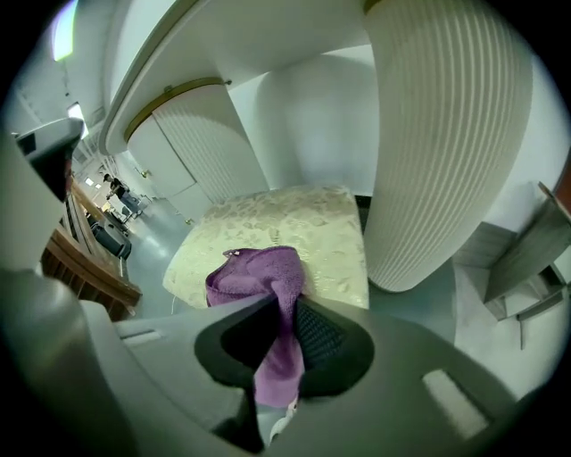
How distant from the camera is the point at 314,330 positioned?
0.242 feet

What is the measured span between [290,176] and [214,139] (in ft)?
1.69

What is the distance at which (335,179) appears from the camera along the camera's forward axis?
2.187ft

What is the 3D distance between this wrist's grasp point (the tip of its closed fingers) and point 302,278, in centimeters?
2.3

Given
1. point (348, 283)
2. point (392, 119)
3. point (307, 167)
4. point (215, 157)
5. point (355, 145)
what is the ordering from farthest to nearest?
point (307, 167), point (355, 145), point (215, 157), point (392, 119), point (348, 283)

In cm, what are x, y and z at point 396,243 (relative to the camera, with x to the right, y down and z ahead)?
(25.6, 3.6, 26.0)

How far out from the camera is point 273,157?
715 mm

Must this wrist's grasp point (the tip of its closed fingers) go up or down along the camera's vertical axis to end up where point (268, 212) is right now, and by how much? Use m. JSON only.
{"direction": "up", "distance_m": 0.077}

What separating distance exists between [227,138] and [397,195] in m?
0.46

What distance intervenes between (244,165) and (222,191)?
0.387ft

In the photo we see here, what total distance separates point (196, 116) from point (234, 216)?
0.29 metres

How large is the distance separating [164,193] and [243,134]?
1.094 feet

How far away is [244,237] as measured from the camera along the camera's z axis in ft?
0.64

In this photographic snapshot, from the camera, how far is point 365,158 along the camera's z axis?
0.51 meters

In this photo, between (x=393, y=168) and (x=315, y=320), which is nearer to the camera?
(x=315, y=320)

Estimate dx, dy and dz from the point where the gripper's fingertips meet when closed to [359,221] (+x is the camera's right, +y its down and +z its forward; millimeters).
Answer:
(105, -61, 60)

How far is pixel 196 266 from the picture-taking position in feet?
0.62

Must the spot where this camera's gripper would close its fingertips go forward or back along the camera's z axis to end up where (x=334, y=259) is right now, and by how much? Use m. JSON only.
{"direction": "forward", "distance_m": 0.030}

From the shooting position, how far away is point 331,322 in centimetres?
6.2

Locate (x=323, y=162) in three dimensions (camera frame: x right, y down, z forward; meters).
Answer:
(0.189, -0.324, 0.625)

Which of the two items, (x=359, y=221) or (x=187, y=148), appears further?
(x=187, y=148)

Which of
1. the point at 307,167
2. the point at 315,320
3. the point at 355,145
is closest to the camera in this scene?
the point at 315,320

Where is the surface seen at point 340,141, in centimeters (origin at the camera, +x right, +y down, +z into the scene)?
(23.8, -37.6, 50.7)

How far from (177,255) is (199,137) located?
11.84 inches

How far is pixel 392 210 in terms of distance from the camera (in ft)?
0.78

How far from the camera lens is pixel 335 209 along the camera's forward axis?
0.18 meters
